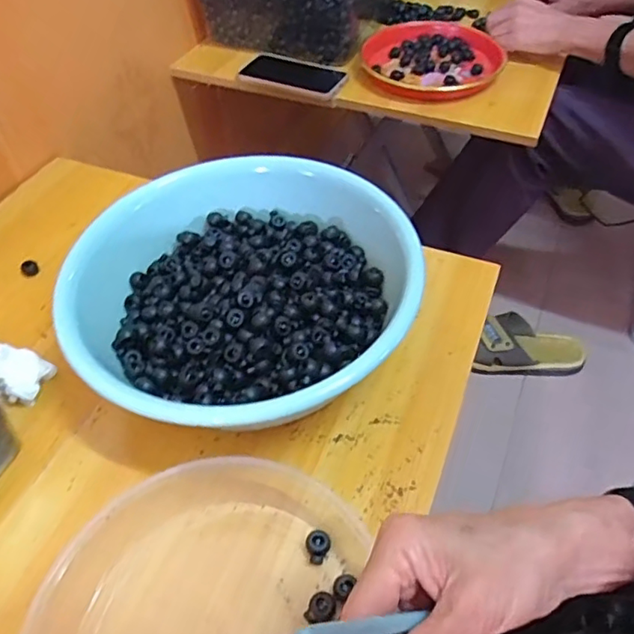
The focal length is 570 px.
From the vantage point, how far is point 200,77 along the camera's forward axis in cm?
87.8

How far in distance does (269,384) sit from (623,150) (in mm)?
668

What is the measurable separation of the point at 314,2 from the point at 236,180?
1.297ft

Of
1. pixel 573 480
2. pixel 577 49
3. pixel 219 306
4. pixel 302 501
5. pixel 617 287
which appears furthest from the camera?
pixel 617 287

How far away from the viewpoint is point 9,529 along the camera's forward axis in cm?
45.3

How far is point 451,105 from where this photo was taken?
2.528ft

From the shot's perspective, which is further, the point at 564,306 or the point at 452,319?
the point at 564,306

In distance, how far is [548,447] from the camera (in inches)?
41.79

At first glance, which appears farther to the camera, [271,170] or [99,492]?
[271,170]

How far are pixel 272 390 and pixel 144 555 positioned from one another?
0.15 metres

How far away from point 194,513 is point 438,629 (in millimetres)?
244

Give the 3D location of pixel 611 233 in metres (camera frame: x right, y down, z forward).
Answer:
(0.636, -0.182, 1.207)

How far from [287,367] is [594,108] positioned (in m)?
0.65

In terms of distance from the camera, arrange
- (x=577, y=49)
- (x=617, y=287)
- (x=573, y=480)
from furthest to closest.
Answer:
(x=617, y=287) → (x=573, y=480) → (x=577, y=49)

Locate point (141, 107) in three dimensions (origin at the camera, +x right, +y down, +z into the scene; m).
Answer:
(-0.274, -0.329, 0.880)

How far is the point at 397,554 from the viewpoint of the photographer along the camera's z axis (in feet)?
0.86

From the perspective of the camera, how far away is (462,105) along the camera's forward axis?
2.528ft

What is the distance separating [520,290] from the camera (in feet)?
4.25

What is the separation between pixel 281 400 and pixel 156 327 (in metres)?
0.17

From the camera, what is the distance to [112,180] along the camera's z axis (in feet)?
2.33

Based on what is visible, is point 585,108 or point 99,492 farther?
point 585,108

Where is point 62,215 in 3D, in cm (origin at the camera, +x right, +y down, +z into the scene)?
(-30.5, -12.3, 68.4)

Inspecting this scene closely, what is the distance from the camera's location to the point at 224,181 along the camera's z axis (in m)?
0.58
